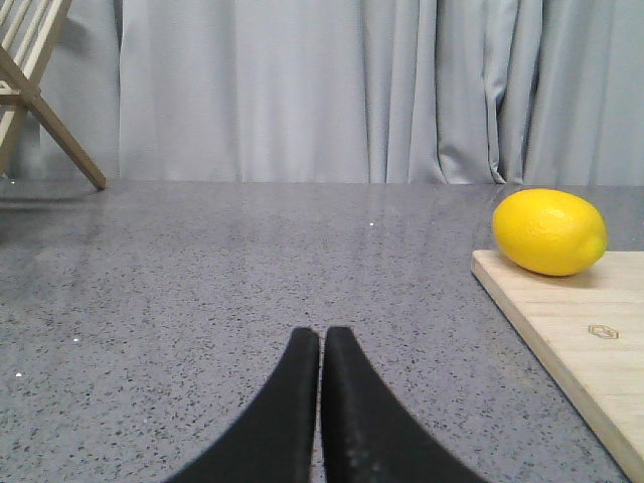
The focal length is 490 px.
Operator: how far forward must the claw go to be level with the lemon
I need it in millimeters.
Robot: 236 millimeters
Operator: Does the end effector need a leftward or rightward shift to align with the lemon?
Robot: right
